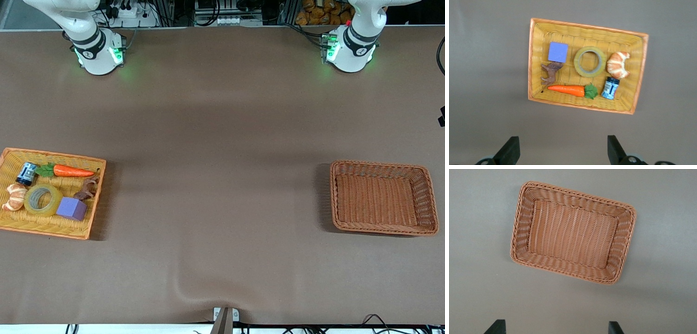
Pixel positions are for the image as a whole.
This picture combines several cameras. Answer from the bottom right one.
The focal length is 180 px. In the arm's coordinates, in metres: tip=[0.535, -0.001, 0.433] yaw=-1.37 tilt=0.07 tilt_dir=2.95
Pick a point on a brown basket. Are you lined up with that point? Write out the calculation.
Brown basket: at (519, 222)
Spot straight below the gripper: (568, 265)
Error right in the picture ≈ -0.144 m
Error up in the picture ≈ 0.136 m
Picture right, in the arm's axes = (cos(yaw), sin(yaw)) = (cos(-1.37), sin(-1.37)) = (0.199, -0.980)
Picture up, in the arm's axes = (-sin(yaw), cos(yaw)) = (0.980, 0.199)
Move = error right × picture right + error up × picture up = -0.144 × (0.199, -0.980) + 0.136 × (0.980, 0.199) = (0.105, 0.168) m
Target = tip + move = (0.535, -0.001) + (0.105, 0.168) = (0.640, 0.167) m
Length of the move = √(0.105² + 0.168²) = 0.198 m
Lined up (within 0.02 m)? 0.198 ≥ 0.02, so no
